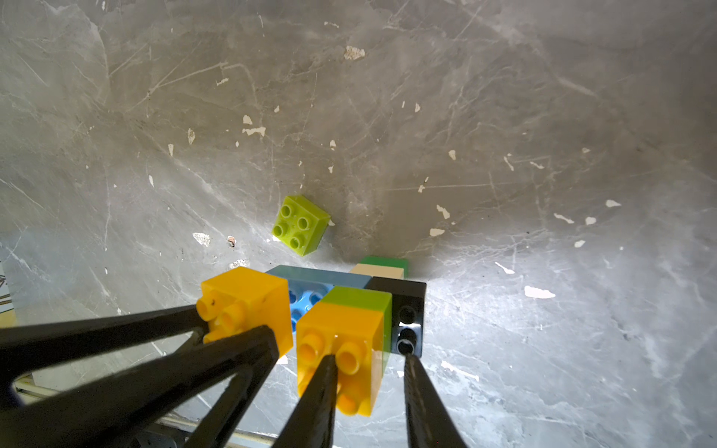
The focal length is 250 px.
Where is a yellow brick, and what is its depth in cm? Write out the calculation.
Location: (242, 302)
Opposite edges: (197, 300), (289, 316)
Apparent size = sqrt((289 - 197)**2 + (316 - 300)**2) = 93 px
True size ~ 3.8 cm
Depth = focal length * true size / apparent size = 250 * 3.8 / 93 = 10.2 cm
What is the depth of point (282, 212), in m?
0.18
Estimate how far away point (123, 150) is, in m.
0.25
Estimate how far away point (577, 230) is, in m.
0.15
